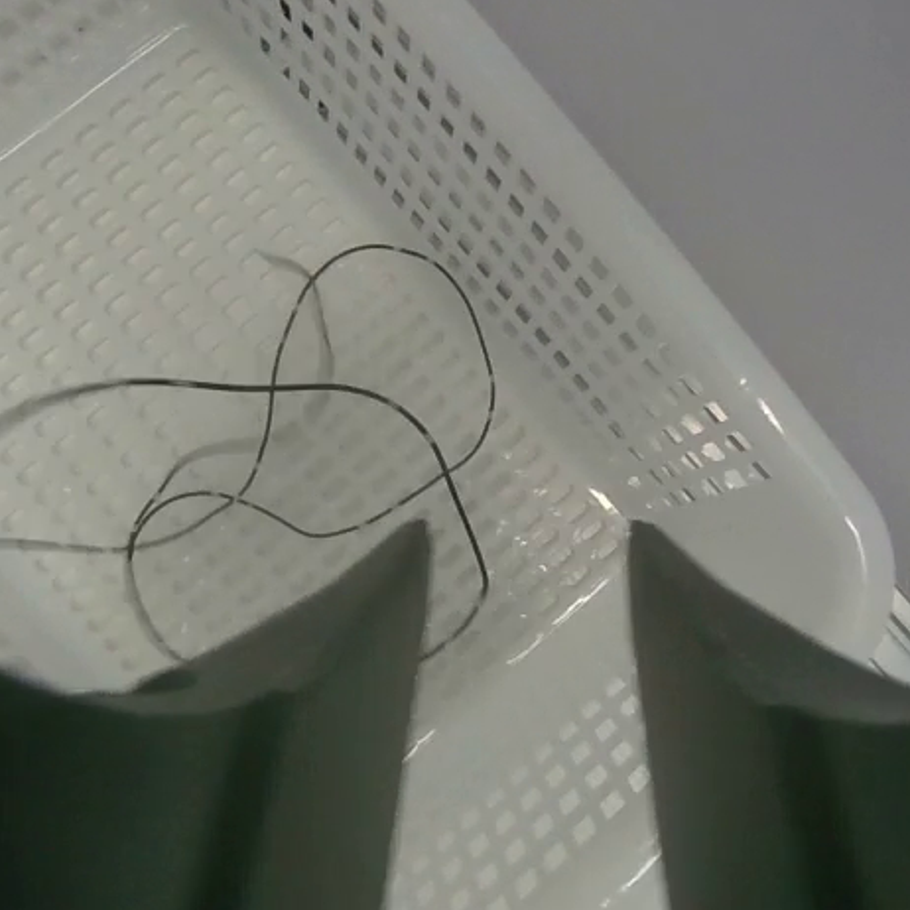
The white basket at pixel (x=109, y=138) has a depth from the camera of 29.7 cm.
From the hand's current position, the white basket at pixel (x=109, y=138) is to the left.
